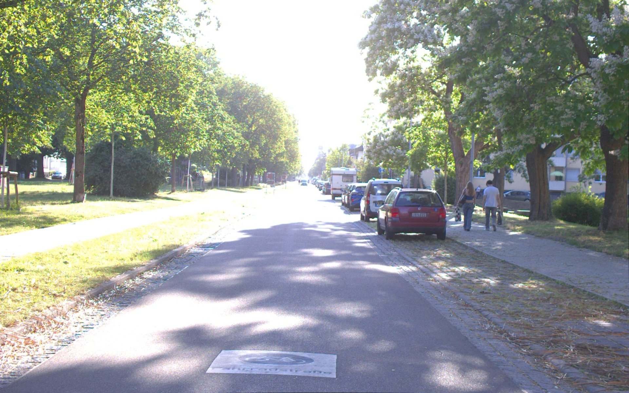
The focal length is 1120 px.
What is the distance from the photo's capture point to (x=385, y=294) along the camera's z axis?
16.0 m

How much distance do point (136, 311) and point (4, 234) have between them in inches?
451

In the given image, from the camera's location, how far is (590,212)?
42381mm

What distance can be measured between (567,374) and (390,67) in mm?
48927

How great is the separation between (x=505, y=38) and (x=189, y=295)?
18.1 metres

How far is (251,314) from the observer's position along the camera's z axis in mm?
12660

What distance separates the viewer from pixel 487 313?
560 inches

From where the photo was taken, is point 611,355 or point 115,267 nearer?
point 611,355

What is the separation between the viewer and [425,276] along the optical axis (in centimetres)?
1998

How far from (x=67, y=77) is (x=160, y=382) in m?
31.6

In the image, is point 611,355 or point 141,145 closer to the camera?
point 611,355

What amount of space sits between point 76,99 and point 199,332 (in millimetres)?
29033

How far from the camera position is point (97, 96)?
42.2 meters

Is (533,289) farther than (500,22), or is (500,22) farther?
(500,22)

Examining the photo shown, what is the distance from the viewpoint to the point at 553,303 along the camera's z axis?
15.2 m

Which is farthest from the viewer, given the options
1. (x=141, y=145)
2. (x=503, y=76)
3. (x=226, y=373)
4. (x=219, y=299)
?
(x=141, y=145)

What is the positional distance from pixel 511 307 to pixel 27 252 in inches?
344

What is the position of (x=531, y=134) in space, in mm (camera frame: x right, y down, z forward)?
(6847, -1818, 35124)

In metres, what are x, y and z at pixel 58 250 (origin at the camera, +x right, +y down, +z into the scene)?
(-4.48, 1.01, 19.81)

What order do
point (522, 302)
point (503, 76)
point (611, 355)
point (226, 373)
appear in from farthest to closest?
point (503, 76) > point (522, 302) > point (611, 355) > point (226, 373)

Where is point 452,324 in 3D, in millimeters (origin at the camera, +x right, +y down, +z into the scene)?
(1591, 1485, 12723)

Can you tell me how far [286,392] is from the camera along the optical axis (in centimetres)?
780

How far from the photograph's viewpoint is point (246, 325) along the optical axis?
1162 centimetres
